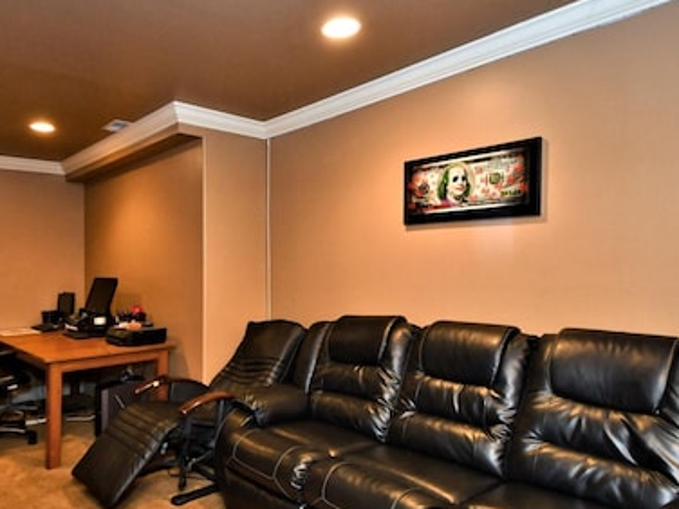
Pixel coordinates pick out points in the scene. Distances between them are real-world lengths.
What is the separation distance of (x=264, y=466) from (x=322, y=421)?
0.54 m

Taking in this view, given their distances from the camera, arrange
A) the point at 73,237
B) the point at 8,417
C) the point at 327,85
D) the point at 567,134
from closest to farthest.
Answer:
the point at 567,134 → the point at 327,85 → the point at 8,417 → the point at 73,237

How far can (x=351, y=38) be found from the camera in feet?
8.80

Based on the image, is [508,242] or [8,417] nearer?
[508,242]

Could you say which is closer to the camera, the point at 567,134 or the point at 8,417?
the point at 567,134

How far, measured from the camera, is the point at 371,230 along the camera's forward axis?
3.41 meters

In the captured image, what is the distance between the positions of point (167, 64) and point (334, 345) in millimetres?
1872

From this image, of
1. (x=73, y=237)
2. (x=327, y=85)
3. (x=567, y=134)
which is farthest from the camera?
(x=73, y=237)

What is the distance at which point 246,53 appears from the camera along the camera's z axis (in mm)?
2731

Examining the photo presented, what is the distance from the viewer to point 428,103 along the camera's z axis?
3137 millimetres

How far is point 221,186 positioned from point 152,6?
66.9 inches

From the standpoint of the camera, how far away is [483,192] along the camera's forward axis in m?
2.89

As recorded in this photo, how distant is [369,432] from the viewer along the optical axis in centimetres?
271

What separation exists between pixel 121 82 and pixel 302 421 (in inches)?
89.1

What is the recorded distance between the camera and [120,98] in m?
3.27

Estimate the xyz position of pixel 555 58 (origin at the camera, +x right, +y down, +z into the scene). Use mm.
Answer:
(987, -921, 2684)

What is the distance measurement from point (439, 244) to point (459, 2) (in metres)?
1.24

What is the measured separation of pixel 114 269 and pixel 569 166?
12.7 feet

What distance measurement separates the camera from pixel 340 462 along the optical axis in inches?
90.3

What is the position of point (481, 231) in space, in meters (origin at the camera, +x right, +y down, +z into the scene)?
(0.72, -0.12, 2.93)

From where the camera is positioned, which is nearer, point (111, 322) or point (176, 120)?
point (176, 120)

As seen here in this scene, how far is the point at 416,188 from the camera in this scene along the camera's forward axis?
10.4ft

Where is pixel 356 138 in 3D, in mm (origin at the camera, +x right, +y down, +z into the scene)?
(89, -760, 3499)
